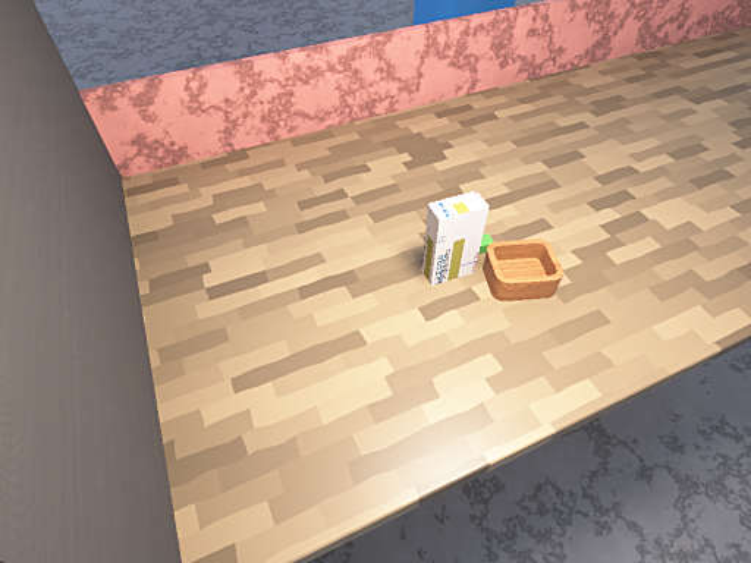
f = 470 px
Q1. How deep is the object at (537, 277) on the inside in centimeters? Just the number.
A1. 3.1

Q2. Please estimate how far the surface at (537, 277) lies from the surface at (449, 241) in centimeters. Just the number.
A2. 13.2

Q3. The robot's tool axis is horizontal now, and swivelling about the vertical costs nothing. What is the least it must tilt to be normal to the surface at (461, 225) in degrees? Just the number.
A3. 0

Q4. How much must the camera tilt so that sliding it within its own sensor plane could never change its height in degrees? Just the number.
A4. 41

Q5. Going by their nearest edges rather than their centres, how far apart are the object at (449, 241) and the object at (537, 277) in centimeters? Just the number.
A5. 1.5

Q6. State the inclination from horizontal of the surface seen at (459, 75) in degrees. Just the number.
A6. 90

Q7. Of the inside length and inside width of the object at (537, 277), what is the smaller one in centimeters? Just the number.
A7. 6.3

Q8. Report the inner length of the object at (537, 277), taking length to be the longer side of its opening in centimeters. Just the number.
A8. 7.7

